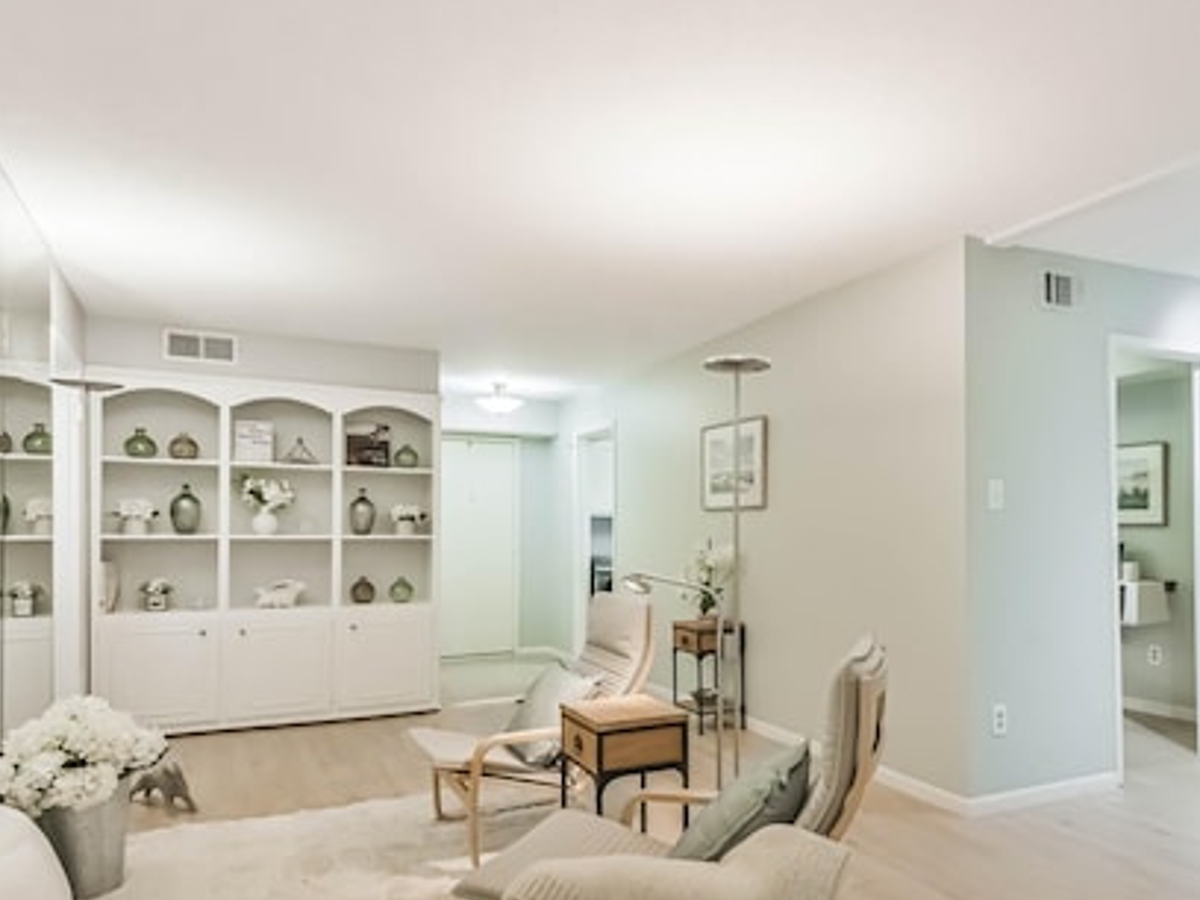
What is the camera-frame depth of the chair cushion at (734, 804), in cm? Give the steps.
Edge pixels: (668, 852), (810, 778)
Actual size parallel to the image plane ≈ 37.1 cm
Size in the image = √((810 - 668)² + (852 - 778)²) = 160 px
Focal length ≈ 850 px
Distance = focal length × actual size / size in the image = 850 × 37.1 / 160 = 197.1 cm
